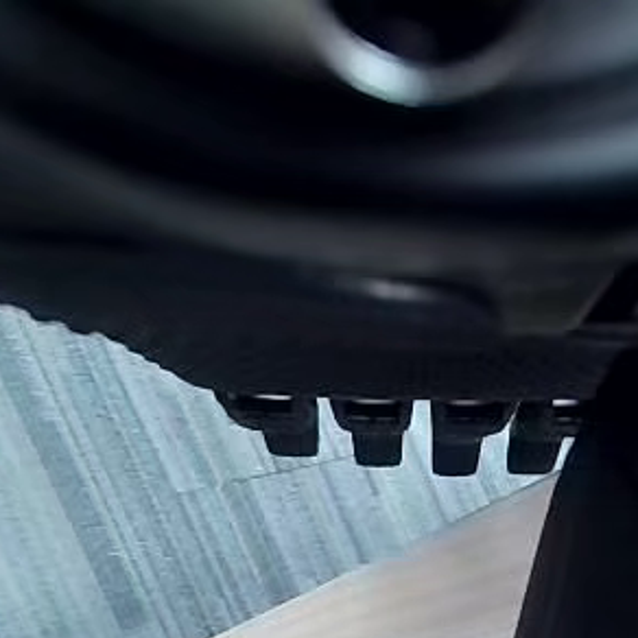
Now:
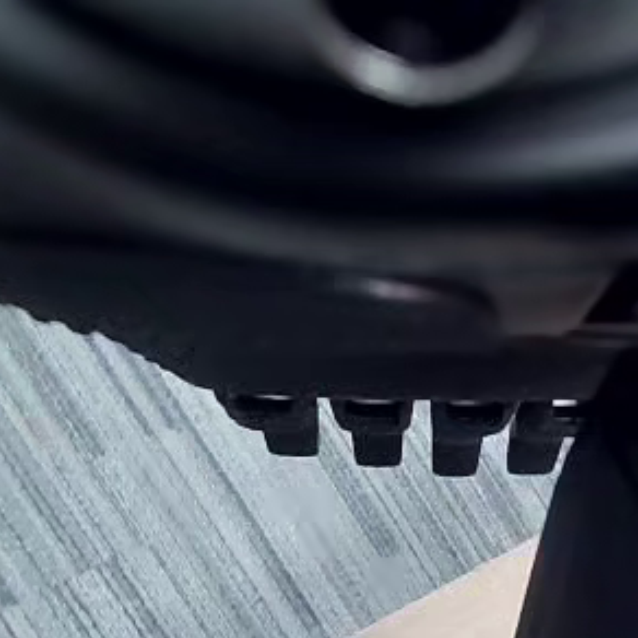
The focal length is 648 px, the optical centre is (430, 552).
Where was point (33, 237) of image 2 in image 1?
on the gripper
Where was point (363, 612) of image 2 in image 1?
out of view
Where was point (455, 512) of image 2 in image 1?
[222, 587]
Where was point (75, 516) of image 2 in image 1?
out of view
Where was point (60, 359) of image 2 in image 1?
out of view
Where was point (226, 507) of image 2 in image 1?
out of view
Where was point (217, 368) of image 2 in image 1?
on the gripper
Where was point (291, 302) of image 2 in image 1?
on the gripper
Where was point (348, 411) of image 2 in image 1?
on the gripper
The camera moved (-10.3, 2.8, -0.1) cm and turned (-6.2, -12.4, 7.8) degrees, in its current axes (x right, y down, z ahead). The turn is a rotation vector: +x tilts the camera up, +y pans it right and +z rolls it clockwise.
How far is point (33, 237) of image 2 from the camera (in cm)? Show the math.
In image 1: it moves with the camera, so can't triangulate
Depth by eye ≈ 4.5 cm
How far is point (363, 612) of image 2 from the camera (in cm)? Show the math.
In image 1: out of view, so can't triangulate
Depth by eye ≈ 69.8 cm
